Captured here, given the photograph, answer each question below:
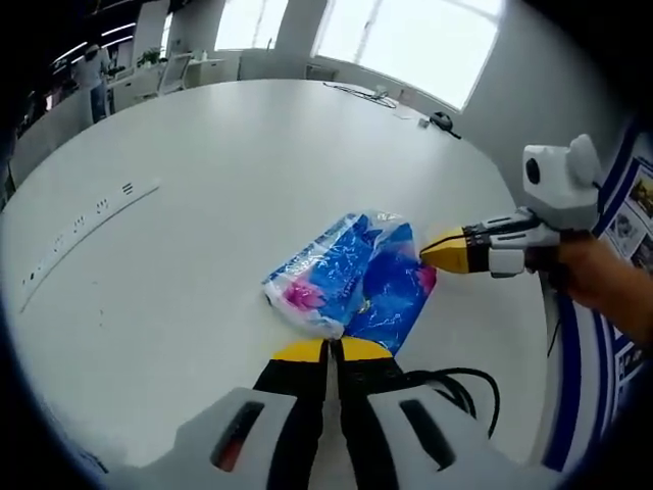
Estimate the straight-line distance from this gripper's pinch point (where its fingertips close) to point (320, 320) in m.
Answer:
0.009

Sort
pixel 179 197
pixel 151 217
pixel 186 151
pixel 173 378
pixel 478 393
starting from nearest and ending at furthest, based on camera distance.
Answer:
pixel 173 378, pixel 478 393, pixel 151 217, pixel 179 197, pixel 186 151

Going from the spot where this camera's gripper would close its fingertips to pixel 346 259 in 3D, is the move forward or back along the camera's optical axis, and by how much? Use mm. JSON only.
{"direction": "forward", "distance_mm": 48}

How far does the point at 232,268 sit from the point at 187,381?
0.304 ft

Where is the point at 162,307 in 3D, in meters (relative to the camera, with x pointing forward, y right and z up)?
(0.114, -0.123, -0.047)

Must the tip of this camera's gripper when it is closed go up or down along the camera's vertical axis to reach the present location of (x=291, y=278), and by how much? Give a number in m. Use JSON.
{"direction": "up", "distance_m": 0.025}

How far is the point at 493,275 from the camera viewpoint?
15.1cm

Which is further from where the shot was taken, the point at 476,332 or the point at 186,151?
the point at 186,151

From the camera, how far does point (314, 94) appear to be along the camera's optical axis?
2.154 feet

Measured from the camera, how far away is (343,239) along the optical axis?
0.190 meters

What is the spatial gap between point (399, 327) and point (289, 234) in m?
0.123

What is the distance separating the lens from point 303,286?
0.149 m

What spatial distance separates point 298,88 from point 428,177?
2.177 ft

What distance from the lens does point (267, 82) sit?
0.701 m

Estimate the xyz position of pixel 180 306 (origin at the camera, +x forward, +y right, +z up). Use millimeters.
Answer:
(120, -109, -46)

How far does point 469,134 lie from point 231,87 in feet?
6.184

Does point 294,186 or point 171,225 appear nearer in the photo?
point 171,225

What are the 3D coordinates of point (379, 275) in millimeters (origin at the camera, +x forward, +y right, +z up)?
(168, 37, -26)

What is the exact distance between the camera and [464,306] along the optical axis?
0.629 ft

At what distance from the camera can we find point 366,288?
15.8cm

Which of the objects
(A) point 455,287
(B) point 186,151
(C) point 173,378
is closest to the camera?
(C) point 173,378

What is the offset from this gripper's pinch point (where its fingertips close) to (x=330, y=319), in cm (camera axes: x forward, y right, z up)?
(0.8, 0.1, 0.1)

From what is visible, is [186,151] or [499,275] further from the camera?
[186,151]

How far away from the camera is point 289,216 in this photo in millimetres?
207

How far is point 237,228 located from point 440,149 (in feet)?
2.253

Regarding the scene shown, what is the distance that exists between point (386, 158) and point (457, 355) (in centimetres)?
34.8

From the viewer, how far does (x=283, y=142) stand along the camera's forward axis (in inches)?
12.28
